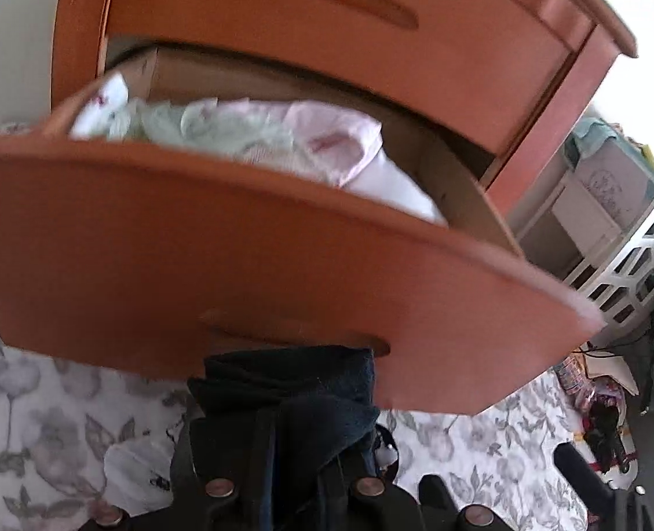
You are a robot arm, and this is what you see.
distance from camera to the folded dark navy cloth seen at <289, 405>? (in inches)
Somewhere near 3.9 in.
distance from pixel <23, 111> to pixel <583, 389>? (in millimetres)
Straight line: 1324 mm.
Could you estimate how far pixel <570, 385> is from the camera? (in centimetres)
The depth is 58.0 cm.
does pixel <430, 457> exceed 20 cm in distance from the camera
Yep.
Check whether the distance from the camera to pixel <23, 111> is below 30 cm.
Nope.
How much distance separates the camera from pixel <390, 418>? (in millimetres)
I'd estimate 382 mm.
